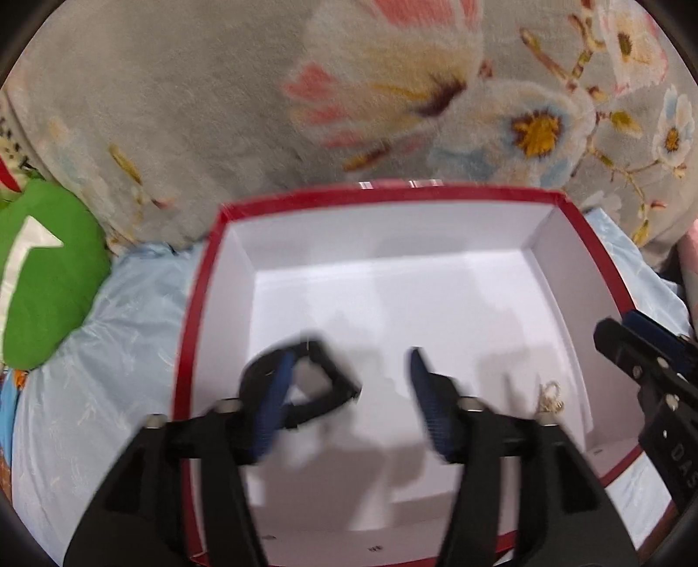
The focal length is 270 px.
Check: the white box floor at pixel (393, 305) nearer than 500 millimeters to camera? yes
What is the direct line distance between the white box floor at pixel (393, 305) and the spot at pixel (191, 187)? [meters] approximately 0.268 meters
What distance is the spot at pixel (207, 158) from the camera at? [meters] approximately 0.240 meters
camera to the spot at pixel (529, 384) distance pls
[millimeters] approximately 185 millimeters
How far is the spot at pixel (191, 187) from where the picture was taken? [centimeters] approximately 26.9 centimeters
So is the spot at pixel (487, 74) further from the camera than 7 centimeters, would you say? yes
